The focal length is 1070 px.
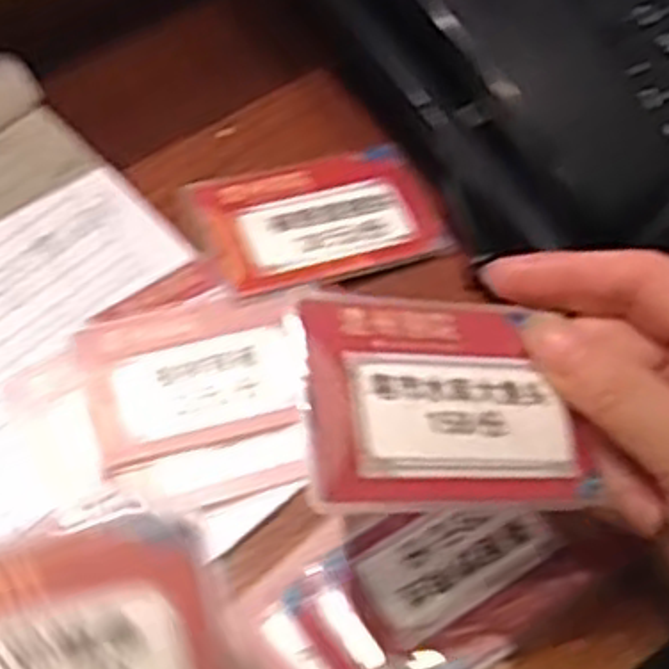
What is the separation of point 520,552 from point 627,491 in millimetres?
71

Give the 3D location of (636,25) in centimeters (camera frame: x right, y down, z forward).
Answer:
(11.7, -12.1, 44.2)

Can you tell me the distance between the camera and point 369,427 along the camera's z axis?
270 mm

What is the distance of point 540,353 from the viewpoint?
299mm

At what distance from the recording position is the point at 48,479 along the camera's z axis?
1.161ft

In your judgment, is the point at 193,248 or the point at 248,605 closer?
the point at 248,605

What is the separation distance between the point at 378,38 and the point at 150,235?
0.374 feet

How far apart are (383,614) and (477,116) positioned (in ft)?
0.595

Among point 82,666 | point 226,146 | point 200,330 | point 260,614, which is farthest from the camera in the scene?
point 226,146

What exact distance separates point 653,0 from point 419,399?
9.67 inches

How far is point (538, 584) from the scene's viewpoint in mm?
352

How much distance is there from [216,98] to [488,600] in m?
0.231

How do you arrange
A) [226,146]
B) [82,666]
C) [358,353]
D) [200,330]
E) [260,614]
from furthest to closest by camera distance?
1. [226,146]
2. [200,330]
3. [260,614]
4. [358,353]
5. [82,666]

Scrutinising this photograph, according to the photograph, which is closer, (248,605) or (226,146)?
(248,605)

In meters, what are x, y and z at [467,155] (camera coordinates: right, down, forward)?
(0.048, -0.066, 0.408)

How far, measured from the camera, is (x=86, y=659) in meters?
0.251

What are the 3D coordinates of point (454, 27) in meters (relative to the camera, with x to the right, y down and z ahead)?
(0.041, -0.108, 0.389)

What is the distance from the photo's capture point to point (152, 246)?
1.319ft

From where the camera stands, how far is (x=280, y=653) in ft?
1.090

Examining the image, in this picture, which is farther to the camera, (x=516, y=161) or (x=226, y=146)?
(x=226, y=146)

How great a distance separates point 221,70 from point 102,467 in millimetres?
187

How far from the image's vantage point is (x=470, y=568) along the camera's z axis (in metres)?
0.351

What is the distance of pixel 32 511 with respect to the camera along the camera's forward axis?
0.349m
